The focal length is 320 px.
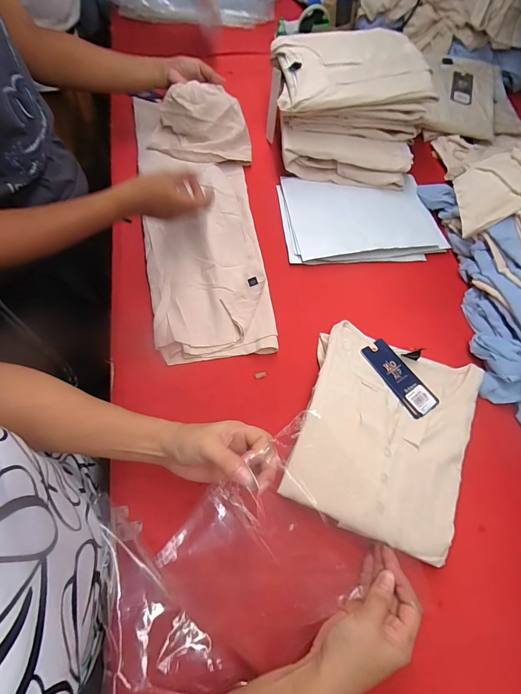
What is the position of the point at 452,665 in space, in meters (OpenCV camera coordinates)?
(0.200, 0.331, 0.333)

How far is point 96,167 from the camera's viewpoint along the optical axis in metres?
1.02

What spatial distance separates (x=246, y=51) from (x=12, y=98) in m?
0.74

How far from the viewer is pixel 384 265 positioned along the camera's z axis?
0.58 m

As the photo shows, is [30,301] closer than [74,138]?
Yes

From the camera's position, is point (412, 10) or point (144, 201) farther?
point (412, 10)

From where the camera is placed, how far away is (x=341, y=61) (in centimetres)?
60.8

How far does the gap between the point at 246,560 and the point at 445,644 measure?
24.7 cm

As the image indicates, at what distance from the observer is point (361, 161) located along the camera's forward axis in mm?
625

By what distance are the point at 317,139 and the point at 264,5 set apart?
0.85m

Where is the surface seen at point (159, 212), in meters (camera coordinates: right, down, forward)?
(-0.151, -0.202, 0.480)

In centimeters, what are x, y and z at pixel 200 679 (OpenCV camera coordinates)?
(-6.2, 34.4, 33.1)

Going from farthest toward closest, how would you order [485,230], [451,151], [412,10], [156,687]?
[412,10], [451,151], [485,230], [156,687]

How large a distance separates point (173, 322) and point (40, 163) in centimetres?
28.2

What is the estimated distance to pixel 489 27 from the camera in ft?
2.51

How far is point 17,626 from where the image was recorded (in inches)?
7.61

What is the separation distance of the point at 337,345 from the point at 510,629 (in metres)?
0.37

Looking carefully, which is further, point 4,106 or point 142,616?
point 4,106

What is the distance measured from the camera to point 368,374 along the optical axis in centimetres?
45.5

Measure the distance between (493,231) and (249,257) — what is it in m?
0.40

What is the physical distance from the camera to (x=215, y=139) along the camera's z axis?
0.64 metres

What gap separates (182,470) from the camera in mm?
344

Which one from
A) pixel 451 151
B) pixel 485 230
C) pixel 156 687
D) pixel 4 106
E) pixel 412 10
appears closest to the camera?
pixel 156 687
